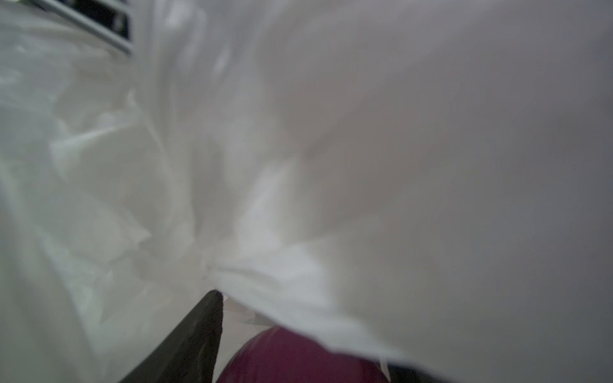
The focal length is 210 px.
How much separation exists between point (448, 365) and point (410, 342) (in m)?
0.012

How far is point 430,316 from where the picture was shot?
11.9 cm

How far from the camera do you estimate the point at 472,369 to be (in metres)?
0.111

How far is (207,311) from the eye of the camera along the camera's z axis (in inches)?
3.15

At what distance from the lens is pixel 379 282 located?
0.408 feet

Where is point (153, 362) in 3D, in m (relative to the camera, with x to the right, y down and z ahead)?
(-0.041, 0.047, 0.060)

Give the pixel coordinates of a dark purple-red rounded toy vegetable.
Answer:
(291, 361)

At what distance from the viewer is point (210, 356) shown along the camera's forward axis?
84 mm

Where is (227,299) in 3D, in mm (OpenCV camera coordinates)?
(-47, 70, 138)

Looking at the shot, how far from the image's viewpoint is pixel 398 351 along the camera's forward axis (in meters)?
0.081

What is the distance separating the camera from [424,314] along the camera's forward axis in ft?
0.394

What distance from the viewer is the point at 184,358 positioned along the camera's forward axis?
0.217ft
